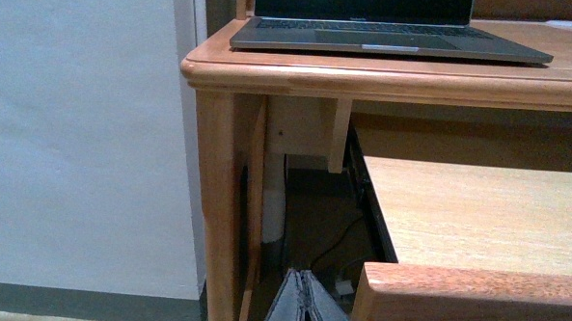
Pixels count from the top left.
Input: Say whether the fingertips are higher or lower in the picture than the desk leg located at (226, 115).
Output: lower
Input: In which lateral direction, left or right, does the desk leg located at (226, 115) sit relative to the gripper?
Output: left
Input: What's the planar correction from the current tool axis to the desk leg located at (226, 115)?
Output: left by 4.3 centimeters; down by 4.1 centimeters
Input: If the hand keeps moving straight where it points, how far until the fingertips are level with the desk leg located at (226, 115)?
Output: around 28.1 centimeters
